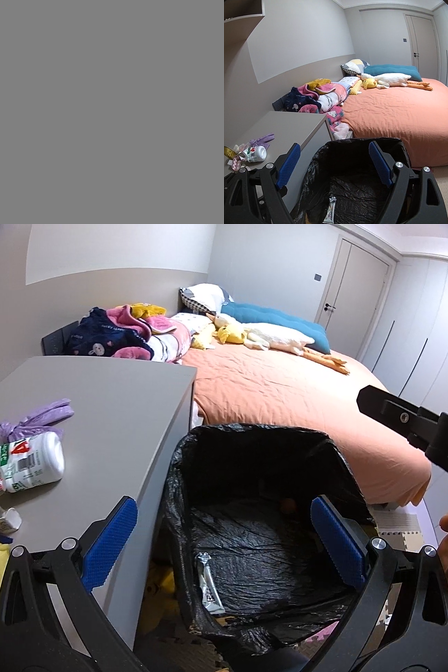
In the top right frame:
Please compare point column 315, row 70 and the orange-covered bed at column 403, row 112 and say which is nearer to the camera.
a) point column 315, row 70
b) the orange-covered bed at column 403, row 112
b
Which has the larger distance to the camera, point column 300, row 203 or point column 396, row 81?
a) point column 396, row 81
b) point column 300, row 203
a
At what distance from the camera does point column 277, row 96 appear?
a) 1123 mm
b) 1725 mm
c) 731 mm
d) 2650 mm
c
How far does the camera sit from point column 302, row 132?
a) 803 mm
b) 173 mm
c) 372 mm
c
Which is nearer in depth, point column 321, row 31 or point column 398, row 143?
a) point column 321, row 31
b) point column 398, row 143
b
